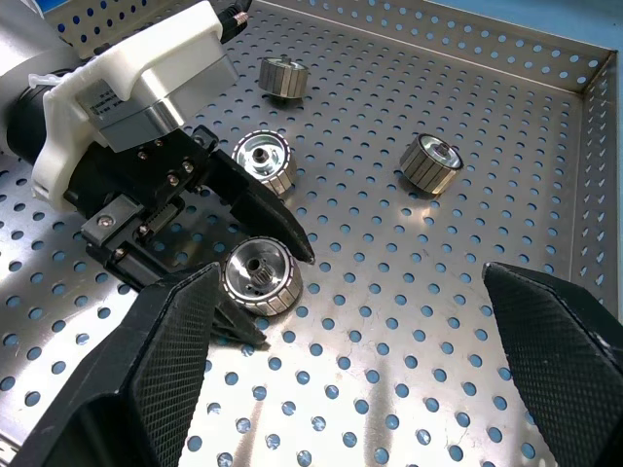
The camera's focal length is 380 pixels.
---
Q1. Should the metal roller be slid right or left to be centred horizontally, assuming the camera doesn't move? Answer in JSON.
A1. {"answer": "left"}

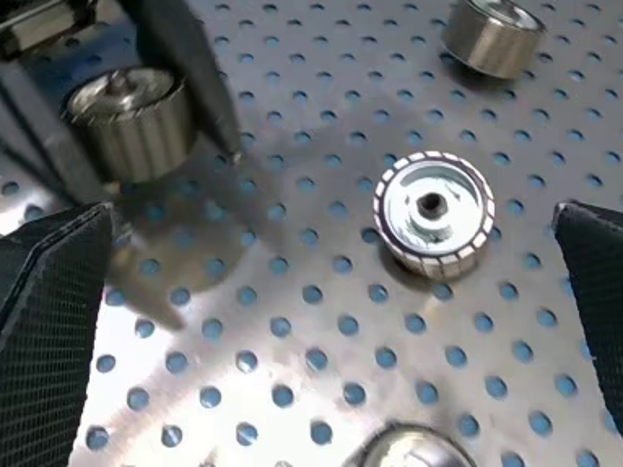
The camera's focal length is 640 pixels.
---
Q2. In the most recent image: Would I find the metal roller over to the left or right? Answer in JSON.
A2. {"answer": "right"}

